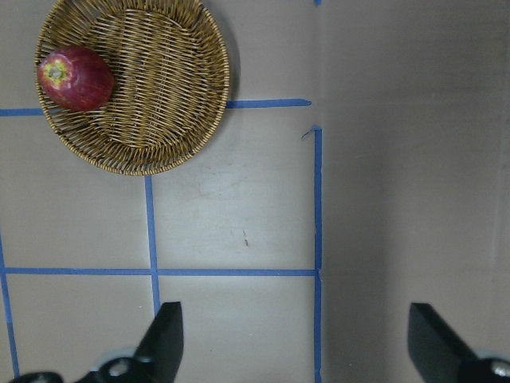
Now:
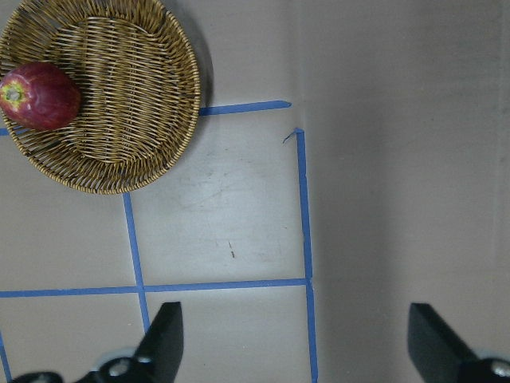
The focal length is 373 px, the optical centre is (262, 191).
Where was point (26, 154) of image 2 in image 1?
[58, 132]
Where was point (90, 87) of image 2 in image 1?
[123, 74]
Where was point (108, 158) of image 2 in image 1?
[134, 143]
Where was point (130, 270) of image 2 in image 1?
[145, 253]
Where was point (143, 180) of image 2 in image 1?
[169, 164]
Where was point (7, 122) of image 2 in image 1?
[42, 101]
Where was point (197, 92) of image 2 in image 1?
[226, 84]
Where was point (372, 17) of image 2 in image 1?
[391, 27]
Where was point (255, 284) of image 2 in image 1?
[265, 273]
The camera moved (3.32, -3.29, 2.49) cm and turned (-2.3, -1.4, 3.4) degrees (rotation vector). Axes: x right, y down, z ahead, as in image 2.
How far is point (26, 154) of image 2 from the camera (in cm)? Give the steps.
In image 1: (58, 132)
Lens distortion: small
With the camera's turn undone = (58, 132) rotated by (2.3, 1.4, -3.4) degrees = (65, 129)
Disparity in x = 65 - 26 = 39 px
Pixels from centre = 65 - 262 = -197 px
Depth = (focal length * move right - pixels from centre * move ahead) / disparity = (373 * 3.32 - (-197) * 2.49) / 39 = (1238.36 - (-490.53)) / 39 = 1728.89 / 39 = 44.3 cm
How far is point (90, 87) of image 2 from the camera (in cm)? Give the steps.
In image 1: (123, 74)
Lens distortion: small
With the camera's turn undone = (123, 74) rotated by (2.3, 1.4, -3.4) degrees = (124, 67)
Disparity in x = 124 - 90 = 34 px
Pixels from centre = 124 - 262 = -138 px
Depth = (focal length * move right - pixels from centre * move ahead) / disparity = (373 * 3.32 - (-138) * 2.49) / 34 = (1238.36 - (-343.62)) / 34 = 1581.98 / 34 = 46.5 cm
